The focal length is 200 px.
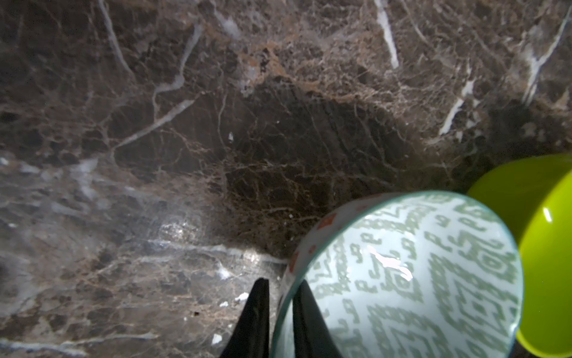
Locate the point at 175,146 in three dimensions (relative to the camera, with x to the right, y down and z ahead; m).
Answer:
(-0.055, -0.013, 0.105)

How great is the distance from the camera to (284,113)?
0.371 ft

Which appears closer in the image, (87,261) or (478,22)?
(87,261)

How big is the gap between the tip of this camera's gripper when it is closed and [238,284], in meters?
0.041

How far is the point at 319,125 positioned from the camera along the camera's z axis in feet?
0.387

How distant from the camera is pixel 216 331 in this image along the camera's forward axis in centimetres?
12.6

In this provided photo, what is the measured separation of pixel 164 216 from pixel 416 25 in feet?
0.588

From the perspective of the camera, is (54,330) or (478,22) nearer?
(54,330)

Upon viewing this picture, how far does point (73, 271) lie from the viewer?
105 millimetres

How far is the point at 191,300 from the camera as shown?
120 mm

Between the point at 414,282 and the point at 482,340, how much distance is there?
32 millimetres

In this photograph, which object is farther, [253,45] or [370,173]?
[370,173]

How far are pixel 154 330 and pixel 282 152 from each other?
0.125m

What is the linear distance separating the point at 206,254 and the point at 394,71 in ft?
0.498

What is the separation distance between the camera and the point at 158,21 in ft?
0.313

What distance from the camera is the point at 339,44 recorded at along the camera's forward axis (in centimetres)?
11.2

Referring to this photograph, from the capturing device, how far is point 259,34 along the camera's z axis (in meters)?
0.105

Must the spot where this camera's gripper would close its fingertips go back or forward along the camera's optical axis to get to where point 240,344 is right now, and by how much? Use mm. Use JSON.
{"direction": "back", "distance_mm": 40}

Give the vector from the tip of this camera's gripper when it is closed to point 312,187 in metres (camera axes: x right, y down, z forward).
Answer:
(0.020, -0.042, 0.028)

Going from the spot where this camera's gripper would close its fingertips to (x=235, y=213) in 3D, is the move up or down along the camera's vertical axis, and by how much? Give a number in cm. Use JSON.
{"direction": "up", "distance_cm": 2.9}

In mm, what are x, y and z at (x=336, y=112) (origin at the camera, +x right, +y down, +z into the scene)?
(33, -34, 119)

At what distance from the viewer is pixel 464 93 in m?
0.134

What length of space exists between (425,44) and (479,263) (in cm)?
11.8

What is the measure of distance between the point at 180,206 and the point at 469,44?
0.201 metres

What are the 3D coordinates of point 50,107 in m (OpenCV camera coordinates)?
(-0.107, -0.029, 0.093)
